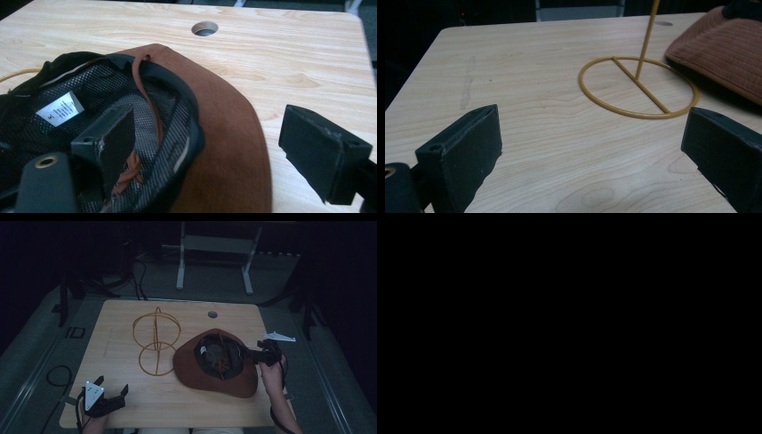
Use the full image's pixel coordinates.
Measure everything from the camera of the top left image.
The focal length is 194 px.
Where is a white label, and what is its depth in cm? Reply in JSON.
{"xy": [60, 109], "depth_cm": 21.9}
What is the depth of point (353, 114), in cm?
22.2
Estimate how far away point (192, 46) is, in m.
0.340
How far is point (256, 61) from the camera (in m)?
0.297
